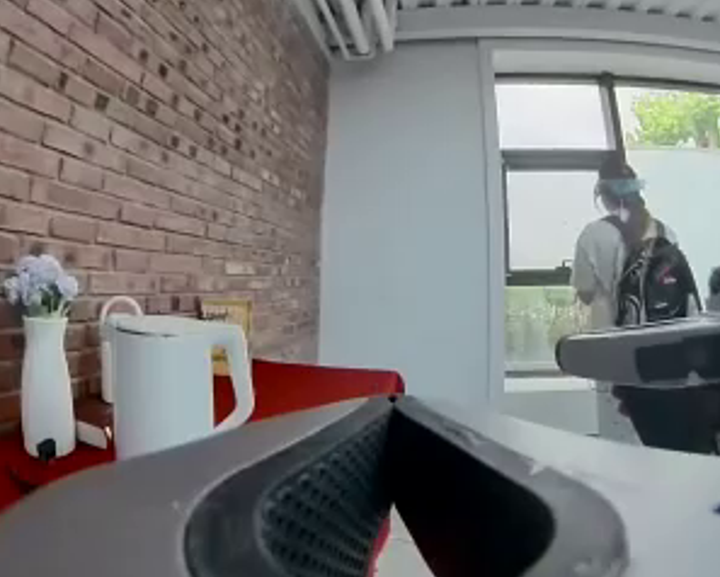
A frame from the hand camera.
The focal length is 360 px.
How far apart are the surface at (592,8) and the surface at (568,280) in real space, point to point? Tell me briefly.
About 1.92 meters apart.
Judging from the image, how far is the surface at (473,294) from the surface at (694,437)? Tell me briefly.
Best guess: 2.03 meters.
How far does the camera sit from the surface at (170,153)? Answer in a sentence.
Its depth is about 0.94 meters.
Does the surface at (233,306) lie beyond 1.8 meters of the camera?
nope
